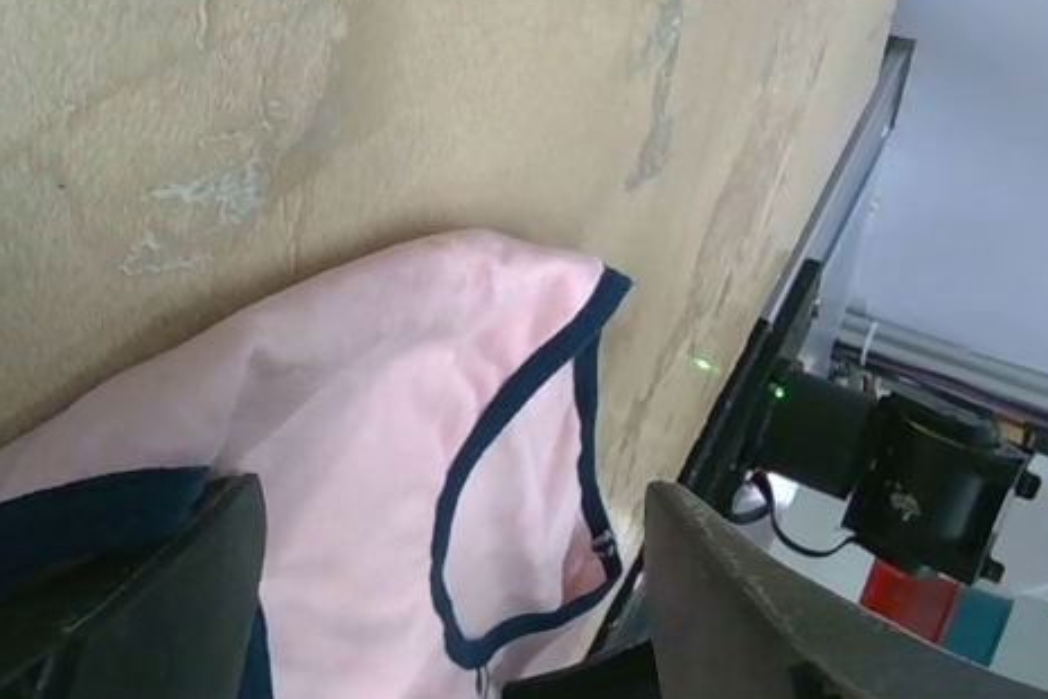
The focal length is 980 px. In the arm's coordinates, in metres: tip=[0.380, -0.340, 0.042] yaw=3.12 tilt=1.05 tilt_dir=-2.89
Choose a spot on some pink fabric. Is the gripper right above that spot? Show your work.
Pink fabric: at (327, 391)
Spot straight below the gripper: (309, 433)
Gap right in the image: about 0.005 m
Gap up in the image: about 0.006 m
Image right, in the arm's axes = (cos(yaw), sin(yaw)) = (cos(3.12), sin(3.12)) = (-1.000, 0.022)
Image up, in the arm's axes = (-sin(yaw), cos(yaw)) = (-0.022, -1.000)
Move = gap right * image right + gap up * image up = 0.005 * (-1.000, 0.022) + 0.006 * (-0.022, -1.000) = (-0.005, -0.006) m
Goal = tip + move = (0.380, -0.340) + (-0.005, -0.006) = (0.375, -0.346) m
Length of the move = sqrt((-0.005)^2 + (-0.006)^2) = 0.008 m
Lined up (within 0.02 m)? 0.008 < 0.02, so yes
